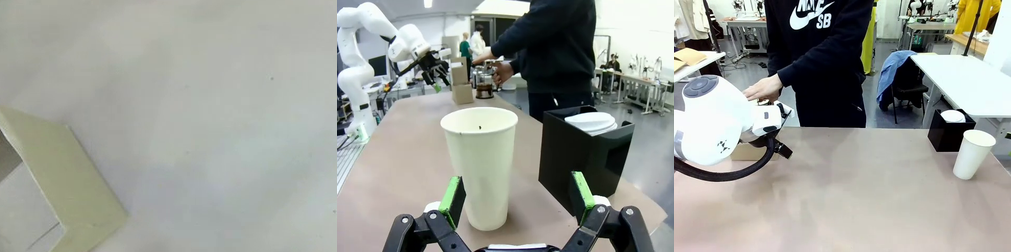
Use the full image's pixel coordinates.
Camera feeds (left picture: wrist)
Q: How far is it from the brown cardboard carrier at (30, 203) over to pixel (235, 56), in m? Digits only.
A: 0.18
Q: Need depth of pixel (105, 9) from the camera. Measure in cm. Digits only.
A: 29
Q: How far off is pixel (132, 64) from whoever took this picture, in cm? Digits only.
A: 27
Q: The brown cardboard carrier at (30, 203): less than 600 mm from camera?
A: Yes
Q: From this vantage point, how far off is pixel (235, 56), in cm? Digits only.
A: 25
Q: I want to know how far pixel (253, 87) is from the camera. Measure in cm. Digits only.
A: 25
